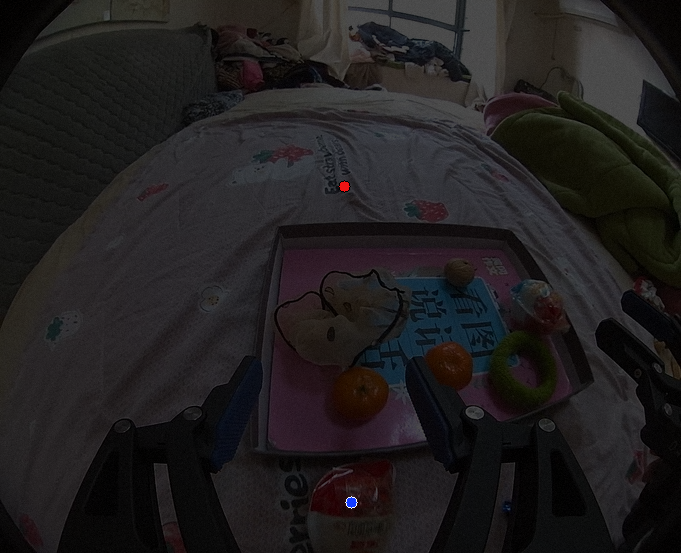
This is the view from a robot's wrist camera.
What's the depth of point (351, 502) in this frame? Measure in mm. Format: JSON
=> {"result_mm": 103}
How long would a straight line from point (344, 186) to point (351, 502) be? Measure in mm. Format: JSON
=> {"result_mm": 379}
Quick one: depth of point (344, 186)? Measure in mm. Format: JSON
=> {"result_mm": 372}
